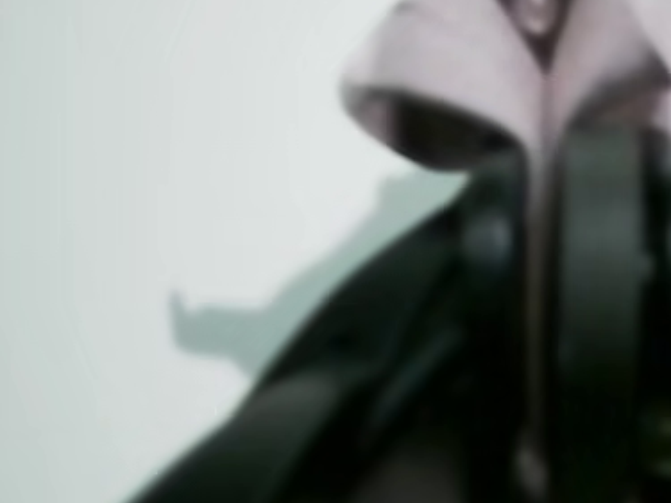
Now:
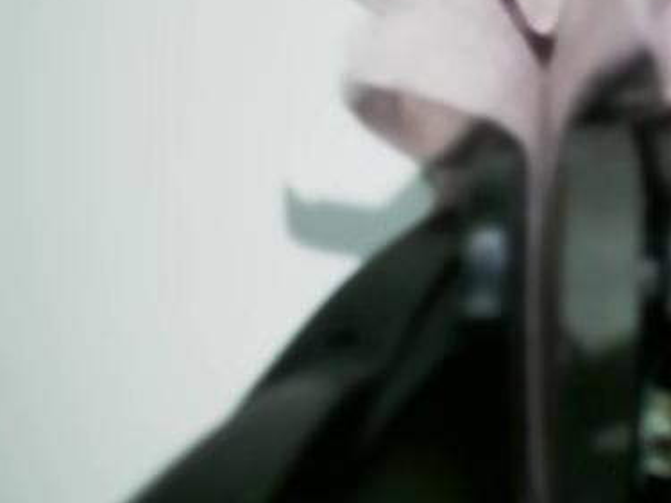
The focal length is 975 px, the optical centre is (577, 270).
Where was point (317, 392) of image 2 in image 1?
on the gripper
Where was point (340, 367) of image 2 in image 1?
on the gripper
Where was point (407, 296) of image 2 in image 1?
on the gripper
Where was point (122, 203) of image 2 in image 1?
out of view
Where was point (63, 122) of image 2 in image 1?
out of view
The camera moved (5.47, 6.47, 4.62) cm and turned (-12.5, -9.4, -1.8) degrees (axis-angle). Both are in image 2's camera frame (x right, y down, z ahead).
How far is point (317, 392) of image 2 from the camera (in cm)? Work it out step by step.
In image 1: it moves with the camera, so can't triangulate
Estimated depth ~ 8.2 cm
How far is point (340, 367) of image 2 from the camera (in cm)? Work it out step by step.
In image 1: it moves with the camera, so can't triangulate
Estimated depth ~ 8.6 cm
